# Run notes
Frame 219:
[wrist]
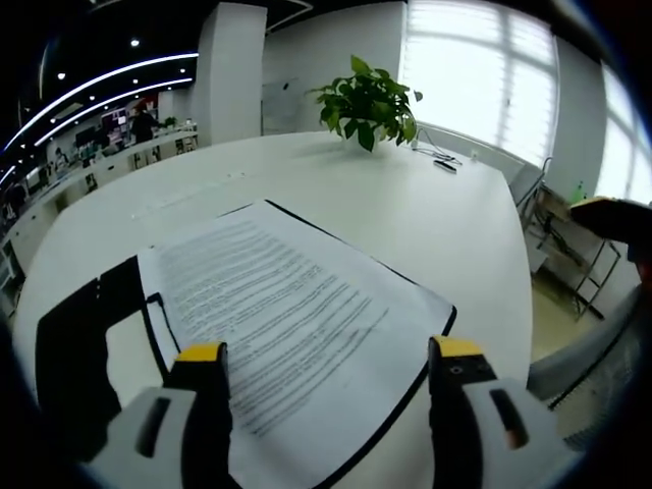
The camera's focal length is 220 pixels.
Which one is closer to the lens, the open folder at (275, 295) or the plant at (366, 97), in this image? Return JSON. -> {"result": "open folder"}
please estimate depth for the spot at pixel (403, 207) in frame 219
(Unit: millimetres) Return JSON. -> {"result_mm": 364}
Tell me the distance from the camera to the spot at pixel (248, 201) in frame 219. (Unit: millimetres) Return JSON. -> {"result_mm": 340}
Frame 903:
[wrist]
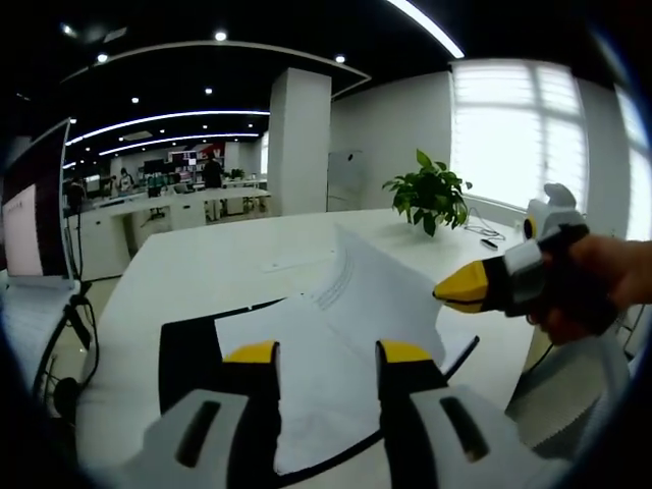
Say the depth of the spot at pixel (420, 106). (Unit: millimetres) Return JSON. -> {"result_mm": 2295}
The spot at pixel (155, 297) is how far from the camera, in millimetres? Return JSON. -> {"result_mm": 362}
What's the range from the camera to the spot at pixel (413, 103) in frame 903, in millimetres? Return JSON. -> {"result_mm": 2368}
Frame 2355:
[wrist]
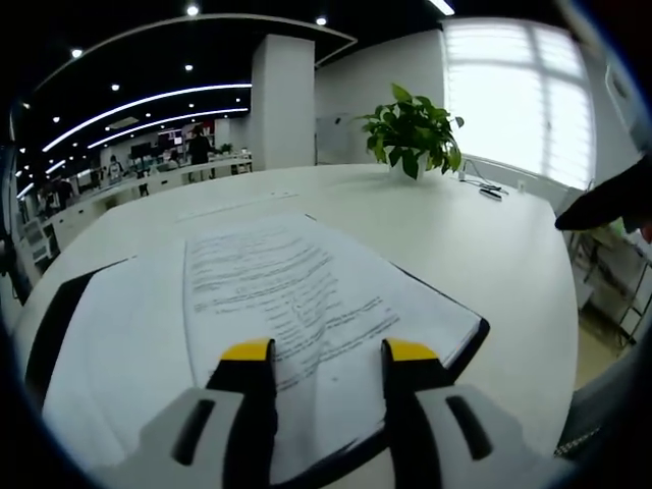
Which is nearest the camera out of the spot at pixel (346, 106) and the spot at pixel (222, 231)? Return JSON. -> {"result": "spot at pixel (222, 231)"}
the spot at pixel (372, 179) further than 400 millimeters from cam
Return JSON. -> {"result": true}
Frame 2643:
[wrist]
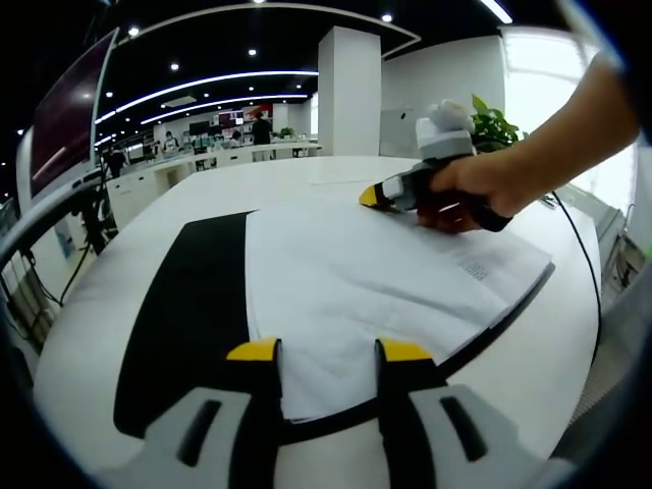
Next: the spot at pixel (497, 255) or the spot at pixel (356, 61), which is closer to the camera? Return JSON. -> {"result": "spot at pixel (497, 255)"}
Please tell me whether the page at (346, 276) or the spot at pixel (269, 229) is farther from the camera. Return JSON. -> {"result": "spot at pixel (269, 229)"}
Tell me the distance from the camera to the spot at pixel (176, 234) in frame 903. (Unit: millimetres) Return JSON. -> {"result_mm": 801}
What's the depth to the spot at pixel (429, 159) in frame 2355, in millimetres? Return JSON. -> {"result_mm": 702}
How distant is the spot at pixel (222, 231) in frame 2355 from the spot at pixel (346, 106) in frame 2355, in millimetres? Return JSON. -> {"result_mm": 3469}
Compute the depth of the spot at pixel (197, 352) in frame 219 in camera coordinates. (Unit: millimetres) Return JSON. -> {"result_mm": 81}
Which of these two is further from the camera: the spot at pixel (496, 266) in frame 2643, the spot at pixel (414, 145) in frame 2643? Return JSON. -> {"result": "spot at pixel (414, 145) in frame 2643"}
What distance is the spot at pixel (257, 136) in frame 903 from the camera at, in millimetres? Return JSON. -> {"result_mm": 6128}
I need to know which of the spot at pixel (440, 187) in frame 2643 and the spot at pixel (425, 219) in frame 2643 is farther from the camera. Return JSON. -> {"result": "spot at pixel (425, 219) in frame 2643"}
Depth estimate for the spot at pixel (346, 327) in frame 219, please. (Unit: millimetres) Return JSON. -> {"result_mm": 152}
